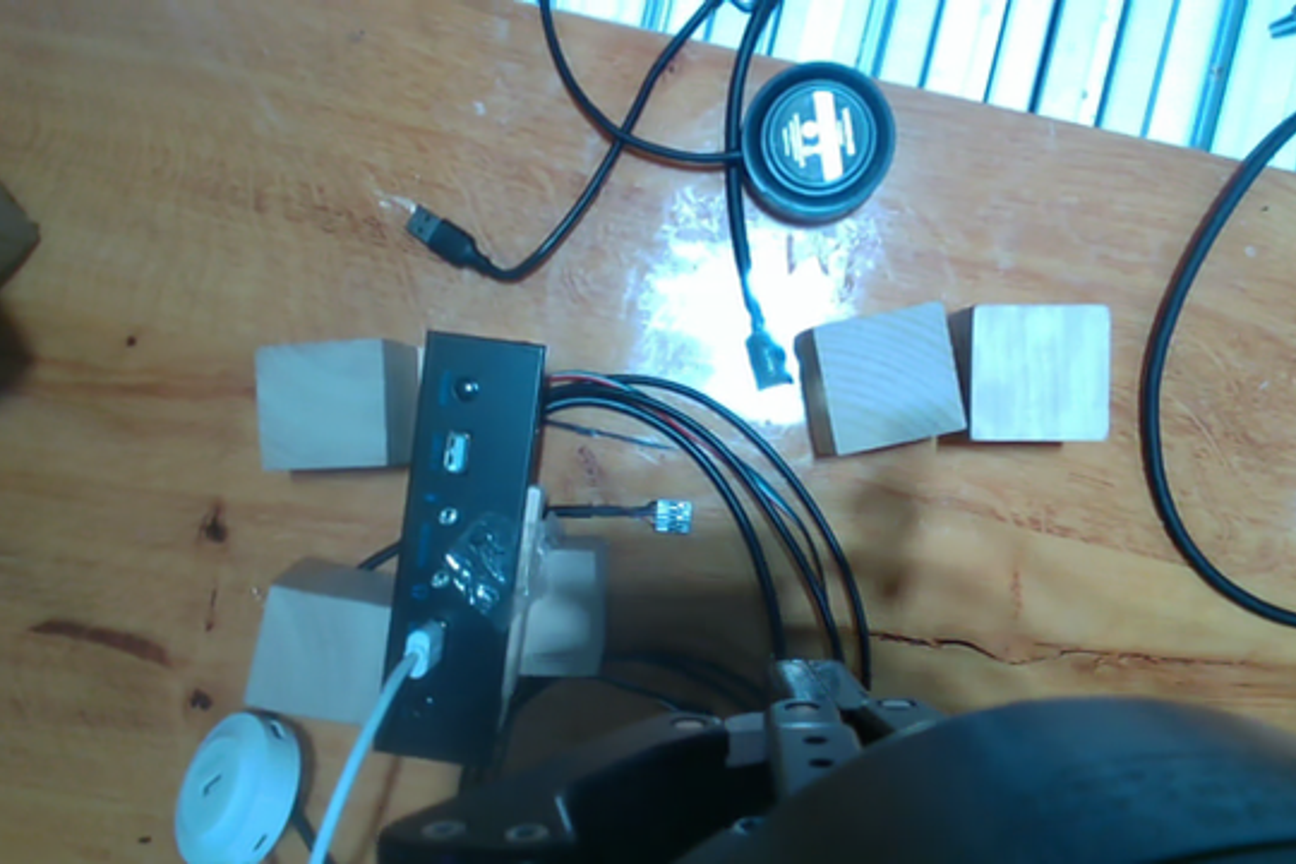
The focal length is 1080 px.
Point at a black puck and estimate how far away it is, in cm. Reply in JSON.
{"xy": [819, 133], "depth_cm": 42.6}
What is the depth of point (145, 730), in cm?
46.6
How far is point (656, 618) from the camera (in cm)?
45.4
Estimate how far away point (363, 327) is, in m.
0.458
